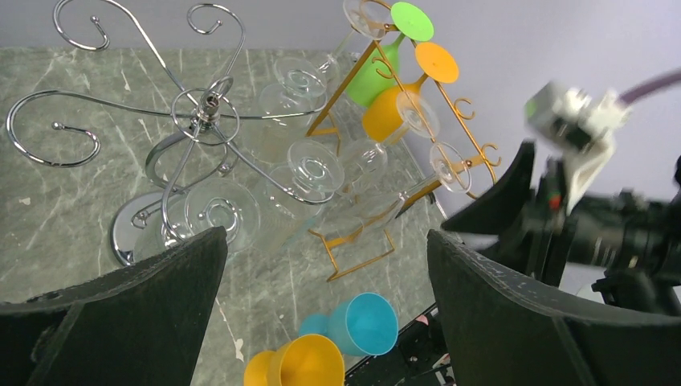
(1) Which half, bottom or top, does the silver rack at (204,117) occupy after the frame is given a three-quarter turn clockwise?
Solution: bottom
(2) If the silver rack at (204,117) were pushed a little toward the right edge of the frame, would it get farther from the centre?
Solution: no
